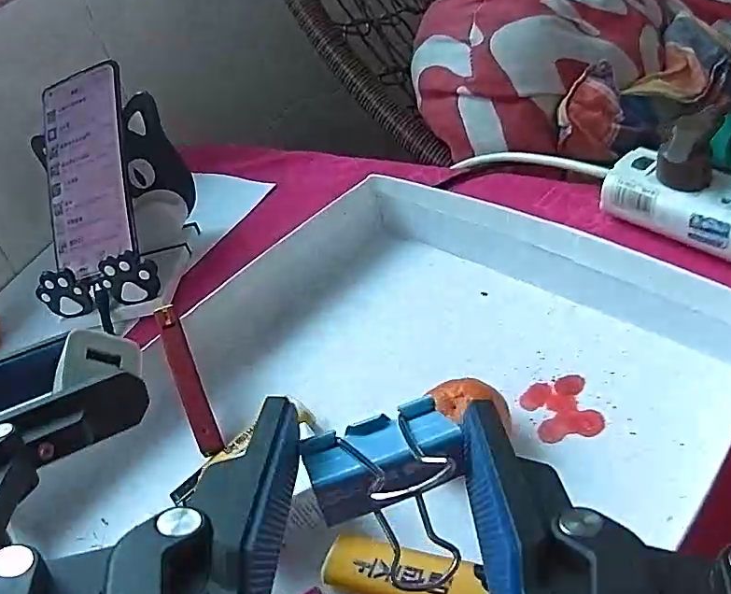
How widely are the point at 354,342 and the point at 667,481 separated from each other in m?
0.177

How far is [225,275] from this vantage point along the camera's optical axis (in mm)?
396

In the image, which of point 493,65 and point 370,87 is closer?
point 493,65

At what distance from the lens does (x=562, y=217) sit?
1.124ft

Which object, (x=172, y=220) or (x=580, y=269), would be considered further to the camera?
(x=172, y=220)

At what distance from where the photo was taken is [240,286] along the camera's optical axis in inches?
12.69

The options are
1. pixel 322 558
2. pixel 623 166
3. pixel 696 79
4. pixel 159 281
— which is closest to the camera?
pixel 322 558

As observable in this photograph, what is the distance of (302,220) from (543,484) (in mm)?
353

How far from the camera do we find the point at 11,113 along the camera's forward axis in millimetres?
446

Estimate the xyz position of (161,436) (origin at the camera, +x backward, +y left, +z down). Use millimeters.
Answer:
(-297, 112, 78)

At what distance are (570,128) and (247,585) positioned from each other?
391 millimetres

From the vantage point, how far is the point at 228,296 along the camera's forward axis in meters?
0.319

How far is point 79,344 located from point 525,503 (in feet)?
0.530

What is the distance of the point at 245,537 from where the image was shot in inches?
3.08

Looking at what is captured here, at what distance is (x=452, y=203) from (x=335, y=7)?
0.263 metres

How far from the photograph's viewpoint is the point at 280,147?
0.716 m

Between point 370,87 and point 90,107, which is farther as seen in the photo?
point 370,87

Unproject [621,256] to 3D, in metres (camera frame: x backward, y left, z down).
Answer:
(-0.254, -0.122, -0.018)

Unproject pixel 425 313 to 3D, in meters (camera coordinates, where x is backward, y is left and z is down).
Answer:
(-0.315, -0.033, 0.009)

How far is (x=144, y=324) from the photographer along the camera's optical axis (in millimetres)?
382

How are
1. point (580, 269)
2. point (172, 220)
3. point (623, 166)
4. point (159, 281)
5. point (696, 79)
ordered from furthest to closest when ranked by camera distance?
point (696, 79) → point (172, 220) → point (159, 281) → point (623, 166) → point (580, 269)

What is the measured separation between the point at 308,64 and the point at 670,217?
567 millimetres

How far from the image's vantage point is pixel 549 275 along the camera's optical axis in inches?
11.59
